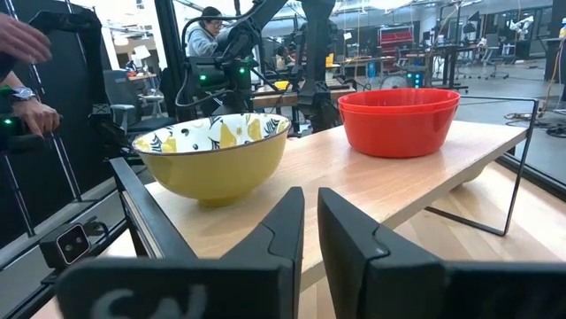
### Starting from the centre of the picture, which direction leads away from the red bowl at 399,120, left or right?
left

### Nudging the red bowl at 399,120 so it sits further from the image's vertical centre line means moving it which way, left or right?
right

